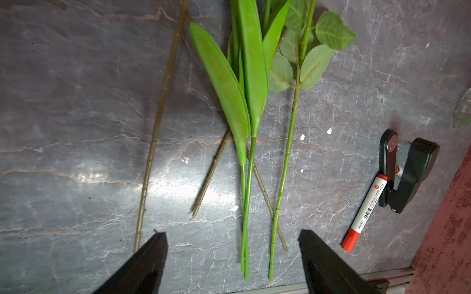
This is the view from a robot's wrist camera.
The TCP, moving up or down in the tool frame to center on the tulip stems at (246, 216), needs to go 5.9 centimetres down.
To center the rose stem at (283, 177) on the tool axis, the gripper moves 5.9 centimetres to the right and 3.1 centimetres down.
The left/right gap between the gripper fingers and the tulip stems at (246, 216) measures 1.4 centimetres to the right.
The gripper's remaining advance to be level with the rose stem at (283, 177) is 9.6 centimetres.
